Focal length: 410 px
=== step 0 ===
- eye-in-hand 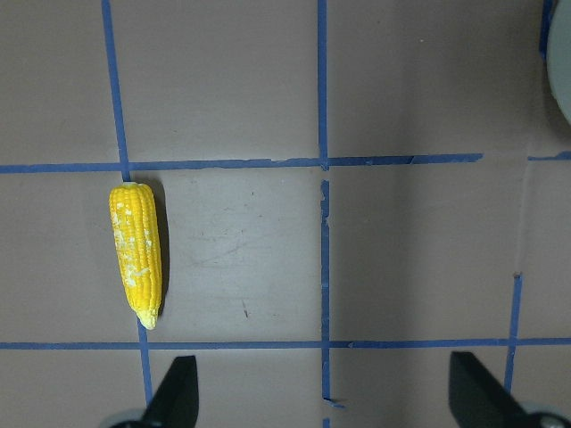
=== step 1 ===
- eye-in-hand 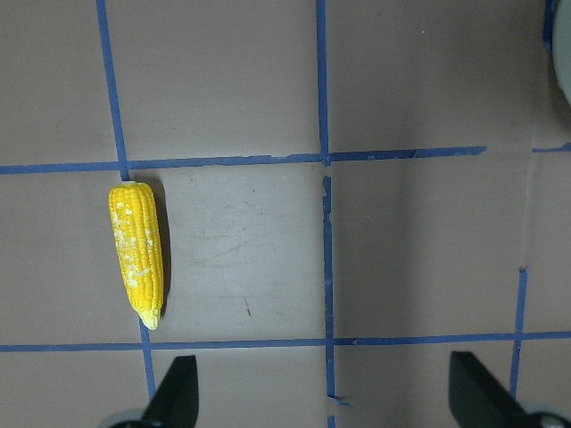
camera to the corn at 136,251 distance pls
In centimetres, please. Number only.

45.8

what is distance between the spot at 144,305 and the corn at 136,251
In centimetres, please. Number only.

6.8

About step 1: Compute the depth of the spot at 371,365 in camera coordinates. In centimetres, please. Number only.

53.7

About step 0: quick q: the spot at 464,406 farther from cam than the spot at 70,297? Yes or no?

No.

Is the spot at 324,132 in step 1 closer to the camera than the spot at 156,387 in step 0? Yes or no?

Yes.

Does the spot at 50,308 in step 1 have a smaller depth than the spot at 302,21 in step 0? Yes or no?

No.

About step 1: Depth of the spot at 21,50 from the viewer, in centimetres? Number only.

45.6

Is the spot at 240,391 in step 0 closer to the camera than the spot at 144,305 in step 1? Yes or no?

No.

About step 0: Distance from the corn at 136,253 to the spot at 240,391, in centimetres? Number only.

23.8

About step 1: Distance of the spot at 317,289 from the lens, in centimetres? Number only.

51.5

